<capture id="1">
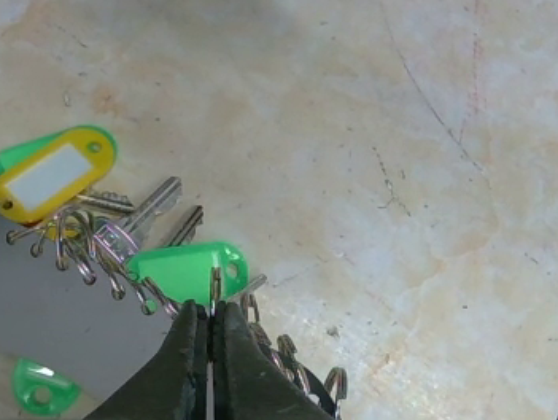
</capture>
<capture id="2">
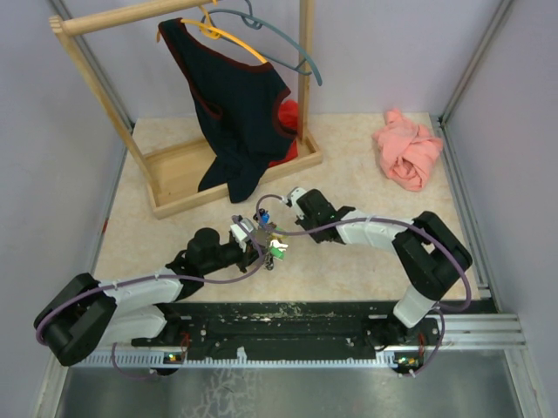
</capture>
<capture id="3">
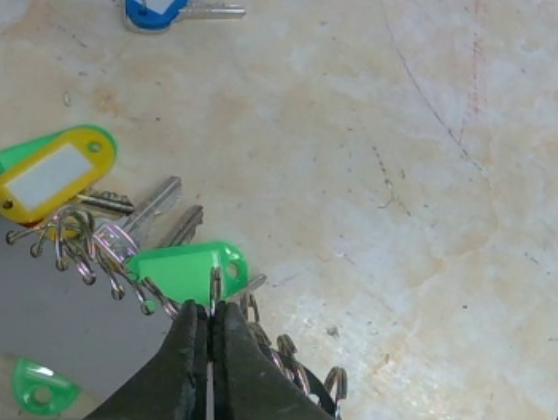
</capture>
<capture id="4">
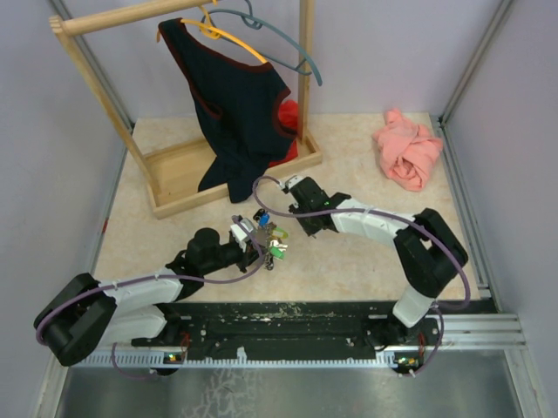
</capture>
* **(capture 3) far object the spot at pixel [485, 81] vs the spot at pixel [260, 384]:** The spot at pixel [485, 81].
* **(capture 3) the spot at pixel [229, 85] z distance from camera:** 259 mm.
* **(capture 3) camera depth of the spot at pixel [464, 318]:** 241 mm.
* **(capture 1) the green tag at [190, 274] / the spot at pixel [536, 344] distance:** 134 mm.
